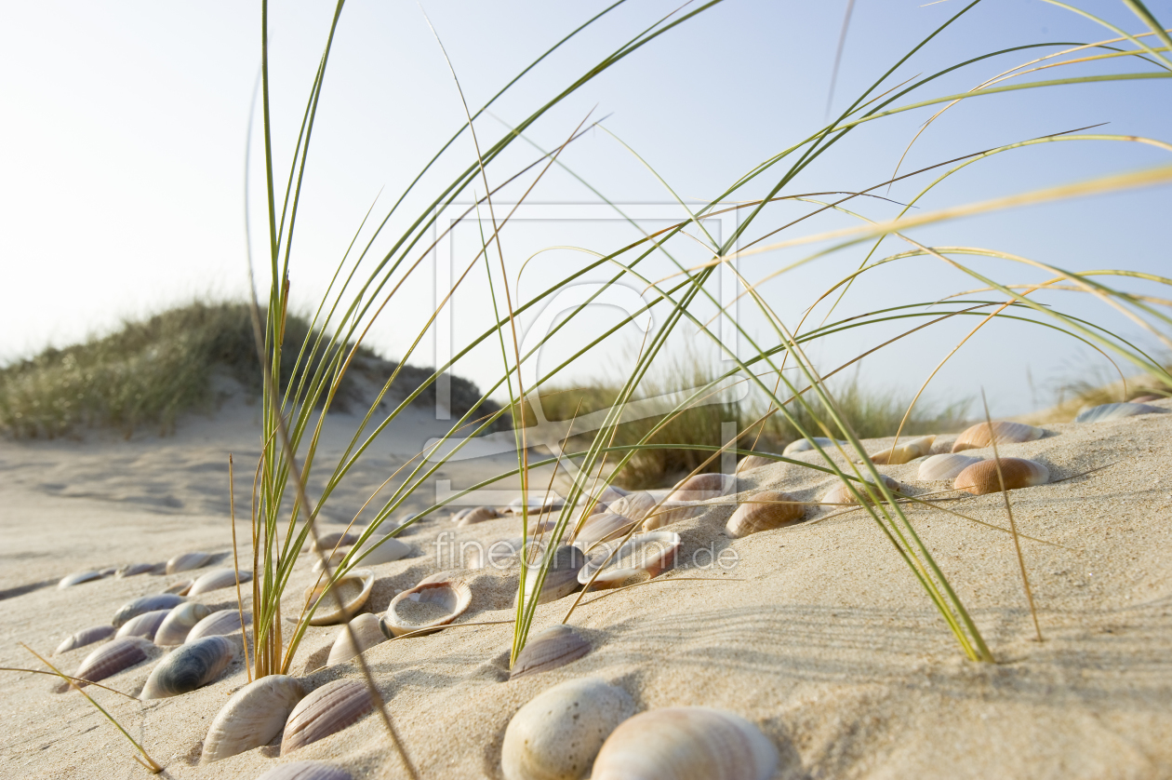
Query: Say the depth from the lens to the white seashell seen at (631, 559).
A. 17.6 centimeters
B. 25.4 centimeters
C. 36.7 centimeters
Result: C
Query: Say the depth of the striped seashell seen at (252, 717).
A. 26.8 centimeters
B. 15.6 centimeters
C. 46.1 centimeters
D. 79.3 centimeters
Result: A
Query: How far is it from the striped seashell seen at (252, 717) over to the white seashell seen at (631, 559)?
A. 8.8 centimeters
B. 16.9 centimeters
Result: B
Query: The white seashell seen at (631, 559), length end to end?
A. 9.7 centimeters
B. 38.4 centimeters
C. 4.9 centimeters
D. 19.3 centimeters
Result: C
